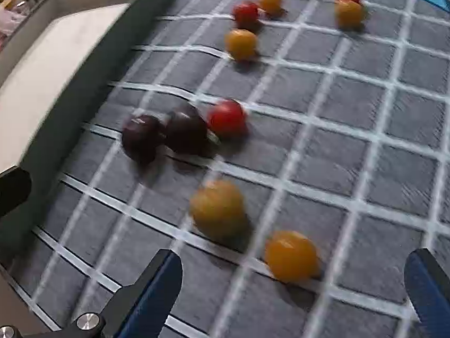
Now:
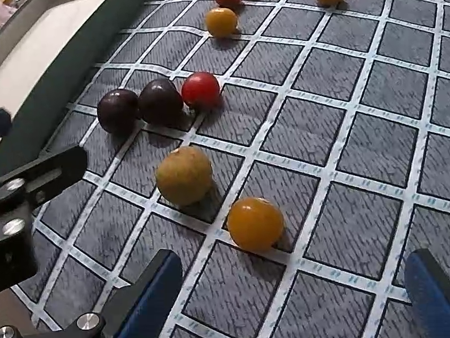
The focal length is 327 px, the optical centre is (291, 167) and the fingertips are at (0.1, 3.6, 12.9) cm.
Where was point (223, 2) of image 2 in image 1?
[242, 23]
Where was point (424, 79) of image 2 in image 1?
[443, 108]
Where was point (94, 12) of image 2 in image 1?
[109, 30]
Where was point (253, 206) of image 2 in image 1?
[289, 240]
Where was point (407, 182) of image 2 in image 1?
[429, 211]
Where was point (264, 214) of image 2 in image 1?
[299, 248]
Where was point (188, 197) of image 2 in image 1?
[223, 230]
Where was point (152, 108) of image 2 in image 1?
[178, 136]
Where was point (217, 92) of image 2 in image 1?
[243, 120]
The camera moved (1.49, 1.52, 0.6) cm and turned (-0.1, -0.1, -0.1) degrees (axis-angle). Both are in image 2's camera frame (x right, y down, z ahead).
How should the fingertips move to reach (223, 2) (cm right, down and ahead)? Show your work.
Match in image 1: (242, 23)
Lens distortion: too large to triangulate
Depth ≈ 22.7 cm
Right of the camera ≈ -5.3 cm
Down from the camera ≈ -12.8 cm
Offset = (right, down, depth) - fingertips = (-5.3, -12.8, 22.7) - (0.1, 3.6, 12.9) = (-5.4, -16.4, 9.8) cm
Is that point where the fingertips would close? no
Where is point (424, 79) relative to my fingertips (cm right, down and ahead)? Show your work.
Match in image 1: (443, 108)
Lens distortion: noticeable, but triangulation still works here
Corrected for the turn = (443, 108) rotated by (0.1, 0.1, 0.1) degrees = (444, 108)
Disparity in y = 108 - 79 = 29 px
Pixels from centre = 108 - 167 = -59 px
Depth = (focal length * move down - pixels from centre * move ahead) / disparity = (327 * 1.52 - (-59) * 0.6) / 29 = (497.04 - (-35.4)) / 29 = 532.44 / 29 = 18.4 cm
Right of the camera ≈ 8.1 cm
Down from the camera ≈ -5.4 cm
Offset = (right, down, depth) - fingertips = (8.1, -5.4, 18.4) - (0.1, 3.6, 12.9) = (8.0, -9.0, 5.5) cm
Is that point where the fingertips would close? no
